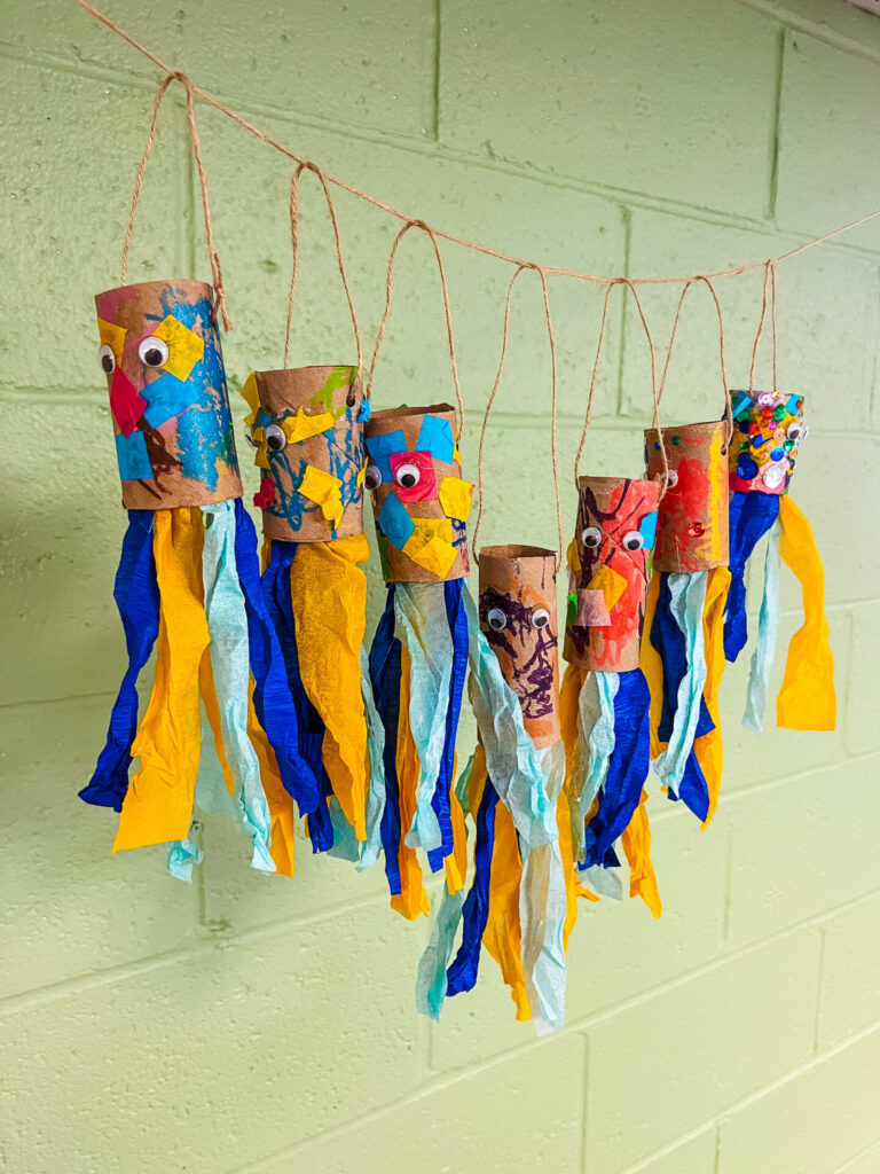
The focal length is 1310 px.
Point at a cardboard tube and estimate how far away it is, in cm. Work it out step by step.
Position in the image: (167, 396)
Endpoints: (149, 283), (185, 503)
Size in the image = √((185 - 149)² + (503 - 283)²) = 223 px
Actual size ≈ 9.4 cm
Depth = focal length × actual size / size in the image = 1310 × 9.4 / 223 = 55.2 cm
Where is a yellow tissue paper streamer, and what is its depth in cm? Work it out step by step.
Position in the image: (169, 691)
Endpoints: (155, 842), (188, 506)
Size in the image = √((188 - 155)² + (842 - 506)²) = 338 px
Actual size ≈ 14.2 cm
Depth = focal length × actual size / size in the image = 1310 × 14.2 / 338 = 55.0 cm
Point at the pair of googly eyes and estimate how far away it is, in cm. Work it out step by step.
Position in the image: (144, 354)
Endpoints: (97, 360), (166, 349)
Size in the image = √((166 - 97)² + (360 - 349)²) = 70 px
Actual size ≈ 2.9 cm
Depth = focal length × actual size / size in the image = 1310 × 2.9 / 70 = 54.3 cm
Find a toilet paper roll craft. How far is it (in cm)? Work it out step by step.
Position in the image: (186, 578)
Endpoints: (167, 79), (186, 877)
Size in the image = √((186 - 167)² + (877 - 79)²) = 798 px
Actual size ≈ 33.8 cm
Depth = focal length × actual size / size in the image = 1310 × 33.8 / 798 = 55.5 cm
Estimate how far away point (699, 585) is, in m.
0.701
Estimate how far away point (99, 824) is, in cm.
75.2
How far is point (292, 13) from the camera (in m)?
0.734
